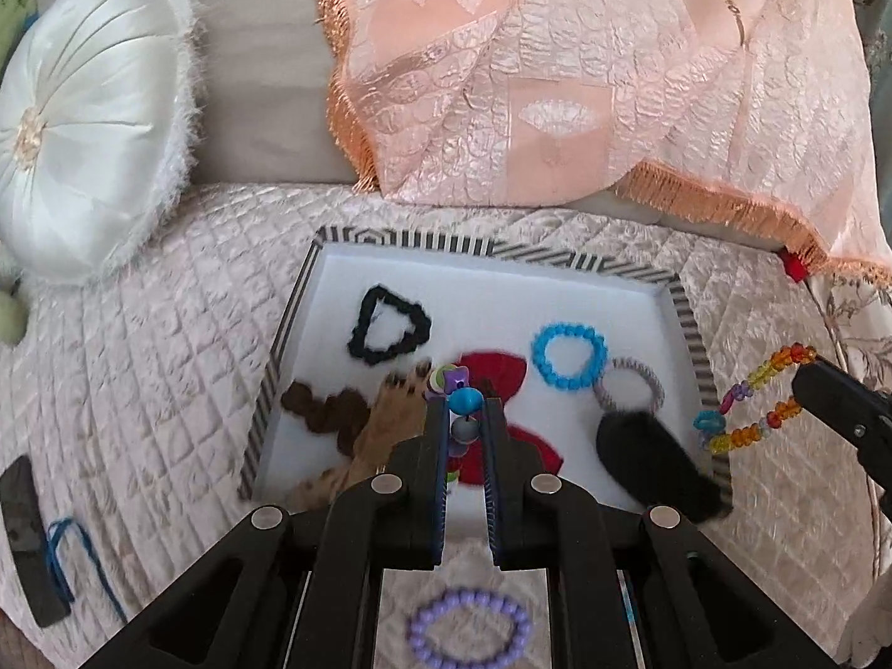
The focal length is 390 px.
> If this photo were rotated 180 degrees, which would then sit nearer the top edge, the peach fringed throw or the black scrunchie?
The black scrunchie
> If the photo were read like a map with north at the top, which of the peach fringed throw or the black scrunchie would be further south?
The black scrunchie
